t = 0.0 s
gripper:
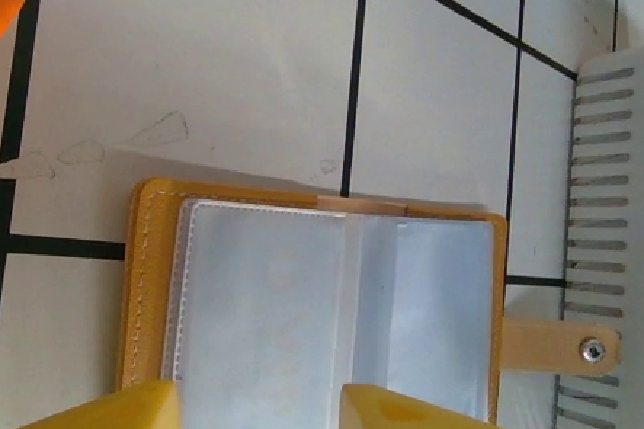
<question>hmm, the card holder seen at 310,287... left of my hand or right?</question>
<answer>right</answer>
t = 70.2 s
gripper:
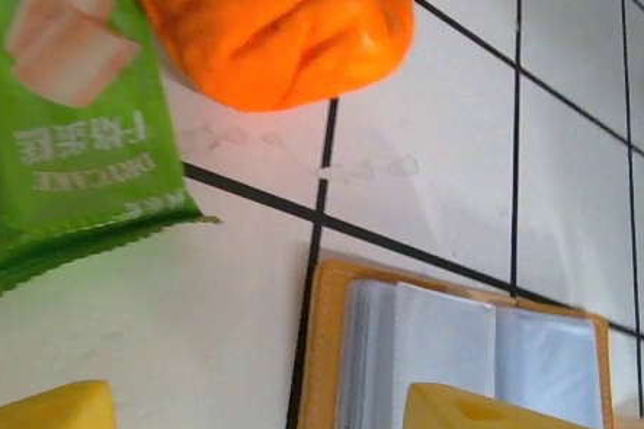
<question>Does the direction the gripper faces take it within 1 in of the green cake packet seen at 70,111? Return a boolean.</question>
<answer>false</answer>
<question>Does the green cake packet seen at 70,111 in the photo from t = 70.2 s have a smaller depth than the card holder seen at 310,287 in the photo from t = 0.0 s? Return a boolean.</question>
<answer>true</answer>
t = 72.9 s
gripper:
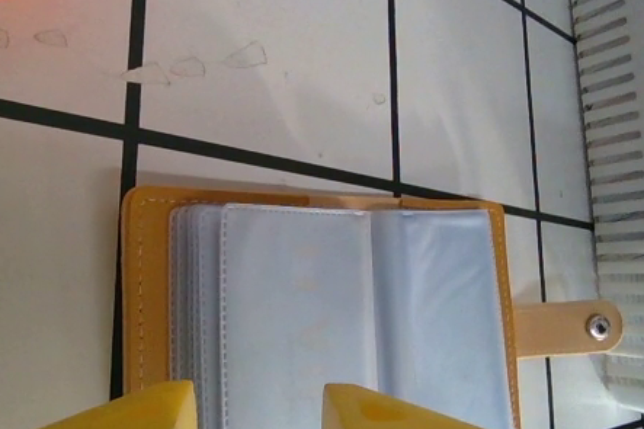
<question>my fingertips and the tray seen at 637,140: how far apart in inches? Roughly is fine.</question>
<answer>10</answer>
